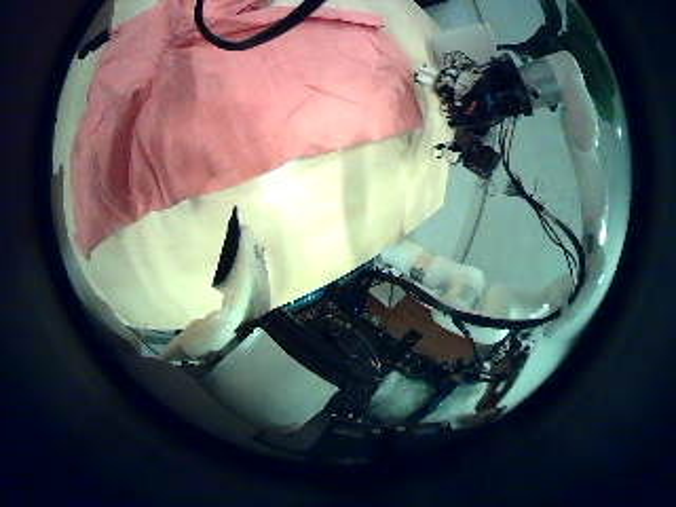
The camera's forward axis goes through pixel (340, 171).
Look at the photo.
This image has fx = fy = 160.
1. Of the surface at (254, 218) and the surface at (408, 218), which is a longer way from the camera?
surface at (408, 218)
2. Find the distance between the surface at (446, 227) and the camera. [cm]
105.2
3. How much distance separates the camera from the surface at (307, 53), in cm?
16.7
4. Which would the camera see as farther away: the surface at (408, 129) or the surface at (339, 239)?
surface at (408, 129)
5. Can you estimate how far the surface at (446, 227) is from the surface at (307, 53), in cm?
136.2
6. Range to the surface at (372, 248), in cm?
37.5
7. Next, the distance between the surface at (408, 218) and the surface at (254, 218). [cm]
42.5
